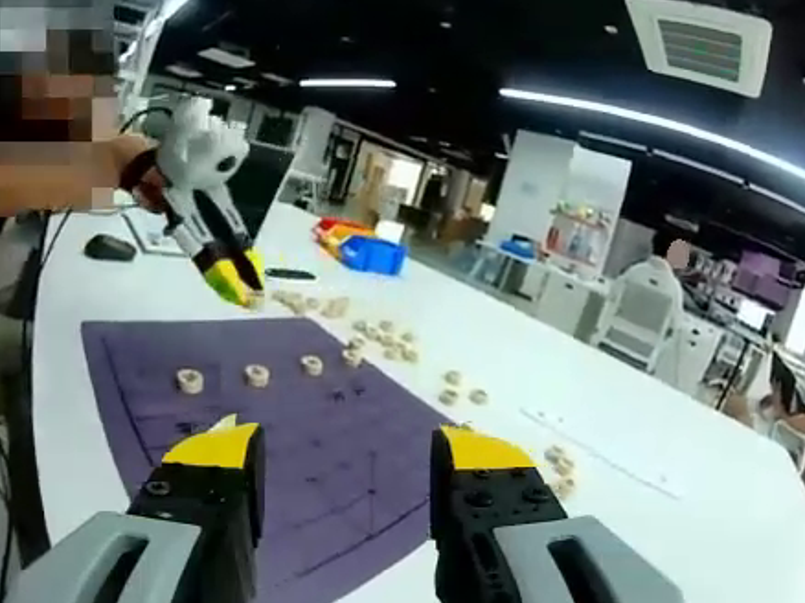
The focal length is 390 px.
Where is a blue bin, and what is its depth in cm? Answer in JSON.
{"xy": [364, 254], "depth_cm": 105.6}
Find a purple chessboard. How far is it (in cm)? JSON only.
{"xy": [348, 434], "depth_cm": 36.4}
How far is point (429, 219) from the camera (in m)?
5.292
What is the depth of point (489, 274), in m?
4.235
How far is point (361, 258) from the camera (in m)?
1.052
